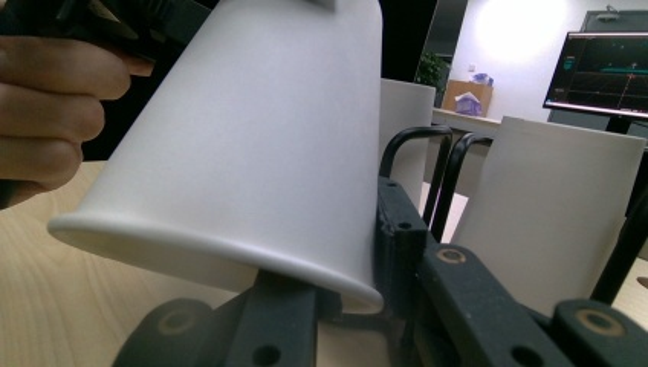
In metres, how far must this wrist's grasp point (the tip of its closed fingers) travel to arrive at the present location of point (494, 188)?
0.080

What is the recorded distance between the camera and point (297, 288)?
61 mm

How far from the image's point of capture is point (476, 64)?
9.138 ft

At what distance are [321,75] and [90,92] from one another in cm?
10.2

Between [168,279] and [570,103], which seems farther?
[570,103]

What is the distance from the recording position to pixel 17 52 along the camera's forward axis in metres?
0.112

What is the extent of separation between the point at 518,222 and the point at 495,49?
3.056 m

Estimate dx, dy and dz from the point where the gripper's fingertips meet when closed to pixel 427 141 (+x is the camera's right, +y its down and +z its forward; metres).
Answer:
(0.057, -0.033, 0.099)

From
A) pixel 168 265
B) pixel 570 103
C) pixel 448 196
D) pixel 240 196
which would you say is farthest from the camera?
pixel 570 103

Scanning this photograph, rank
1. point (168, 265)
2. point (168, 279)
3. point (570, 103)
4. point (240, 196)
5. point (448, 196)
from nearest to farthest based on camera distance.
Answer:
point (240, 196) → point (168, 265) → point (448, 196) → point (168, 279) → point (570, 103)

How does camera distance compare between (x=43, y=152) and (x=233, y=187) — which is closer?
(x=233, y=187)

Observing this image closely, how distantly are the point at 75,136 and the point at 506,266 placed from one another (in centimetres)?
18.4

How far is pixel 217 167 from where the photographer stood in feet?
0.210

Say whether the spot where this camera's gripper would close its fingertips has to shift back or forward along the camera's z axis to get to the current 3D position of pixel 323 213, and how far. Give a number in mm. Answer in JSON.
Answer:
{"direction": "back", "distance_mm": 42}

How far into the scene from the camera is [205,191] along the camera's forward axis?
6.1 cm

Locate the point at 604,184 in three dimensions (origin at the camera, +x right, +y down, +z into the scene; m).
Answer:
(0.109, 0.001, 0.128)

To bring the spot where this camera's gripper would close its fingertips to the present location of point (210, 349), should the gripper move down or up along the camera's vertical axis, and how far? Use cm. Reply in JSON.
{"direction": "down", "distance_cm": 1.9}

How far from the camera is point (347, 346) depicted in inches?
7.65

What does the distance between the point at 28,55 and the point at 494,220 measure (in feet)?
0.631

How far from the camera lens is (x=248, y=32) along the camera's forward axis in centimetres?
7.9

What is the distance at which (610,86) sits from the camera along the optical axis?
1521 mm

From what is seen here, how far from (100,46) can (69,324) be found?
0.145 m

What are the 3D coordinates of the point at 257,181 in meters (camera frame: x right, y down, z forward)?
(-0.013, 0.000, 0.065)

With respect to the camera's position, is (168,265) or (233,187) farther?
(168,265)

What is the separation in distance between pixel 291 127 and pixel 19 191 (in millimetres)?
118

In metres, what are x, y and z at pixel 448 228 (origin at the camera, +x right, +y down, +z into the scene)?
(0.151, 0.055, 0.400)

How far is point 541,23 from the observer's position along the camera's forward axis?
247.8 centimetres
